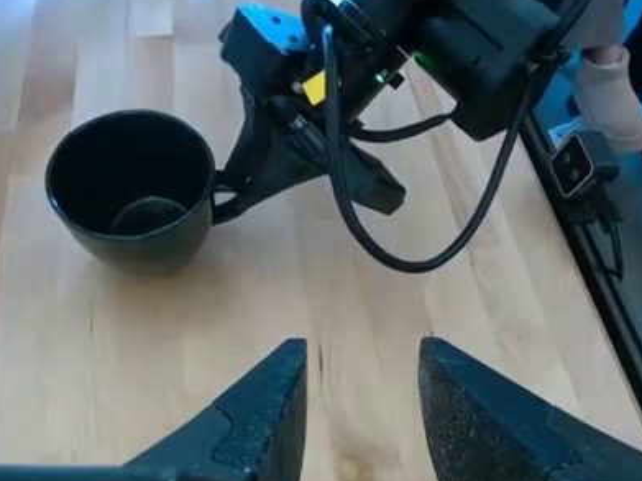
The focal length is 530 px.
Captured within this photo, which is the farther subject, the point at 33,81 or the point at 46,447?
the point at 33,81

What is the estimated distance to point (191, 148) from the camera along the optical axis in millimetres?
395

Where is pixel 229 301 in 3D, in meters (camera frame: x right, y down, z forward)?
(-0.071, 0.047, 0.407)

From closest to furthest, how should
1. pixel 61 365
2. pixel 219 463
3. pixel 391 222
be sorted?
pixel 219 463
pixel 61 365
pixel 391 222

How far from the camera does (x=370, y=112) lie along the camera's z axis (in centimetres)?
53.1

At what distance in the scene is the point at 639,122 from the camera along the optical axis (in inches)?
48.67

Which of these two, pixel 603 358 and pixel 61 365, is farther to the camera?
pixel 603 358

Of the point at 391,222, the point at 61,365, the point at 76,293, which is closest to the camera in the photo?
the point at 61,365

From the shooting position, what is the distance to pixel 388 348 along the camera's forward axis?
399 millimetres

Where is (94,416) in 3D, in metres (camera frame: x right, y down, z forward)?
(-0.154, 0.119, 0.351)

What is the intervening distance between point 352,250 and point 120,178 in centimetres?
19.3

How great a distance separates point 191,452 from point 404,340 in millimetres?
357

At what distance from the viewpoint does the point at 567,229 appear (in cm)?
47.6

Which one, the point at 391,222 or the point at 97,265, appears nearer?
the point at 97,265

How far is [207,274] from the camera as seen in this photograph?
417 millimetres

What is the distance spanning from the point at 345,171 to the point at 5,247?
28.5 cm

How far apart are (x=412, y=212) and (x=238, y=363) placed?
201mm

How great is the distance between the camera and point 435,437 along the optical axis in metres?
0.09

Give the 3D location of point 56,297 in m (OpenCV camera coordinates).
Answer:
(-0.200, 0.044, 0.395)

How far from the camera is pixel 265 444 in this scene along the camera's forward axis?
0.203 feet

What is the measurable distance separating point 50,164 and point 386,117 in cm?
31.1

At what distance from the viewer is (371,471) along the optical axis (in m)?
0.35

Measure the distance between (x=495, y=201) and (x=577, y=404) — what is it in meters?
0.19
